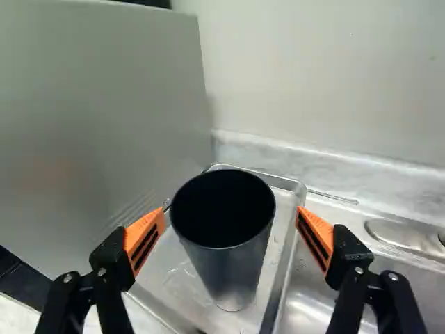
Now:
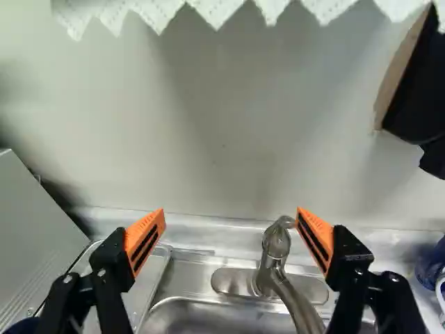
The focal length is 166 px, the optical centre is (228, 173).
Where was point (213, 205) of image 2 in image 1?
[384, 135]
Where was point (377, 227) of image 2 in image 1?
out of view
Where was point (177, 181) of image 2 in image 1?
[353, 92]
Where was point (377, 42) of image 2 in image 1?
out of view
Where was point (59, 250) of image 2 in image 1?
[198, 153]
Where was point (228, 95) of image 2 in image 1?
out of view
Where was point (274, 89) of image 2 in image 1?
out of view
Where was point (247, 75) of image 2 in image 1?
out of view
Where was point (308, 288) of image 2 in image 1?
out of view
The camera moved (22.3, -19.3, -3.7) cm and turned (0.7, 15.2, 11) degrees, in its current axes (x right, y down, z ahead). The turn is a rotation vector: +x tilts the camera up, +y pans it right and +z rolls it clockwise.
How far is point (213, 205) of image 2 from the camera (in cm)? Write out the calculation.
In image 1: (384, 135)
Lens distortion: small
With the camera's turn undone = (384, 135) rotated by (-0.7, -15.2, -11) degrees = (309, 123)
Disparity in x = 309 − 213 = 96 px
Pixels from centre = 309 − 228 = 81 px
Depth = (focal length × move right − pixels from centre × move ahead) / disparity = (166 × 22.3 − 81 × (-3.7)) / 96 = (3701.8 − (-299.7)) / 96 = 4001.5 / 96 = 41.7 cm
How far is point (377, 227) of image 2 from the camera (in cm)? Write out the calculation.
In image 1: out of view, so can't triangulate
Depth ≈ 38.5 cm
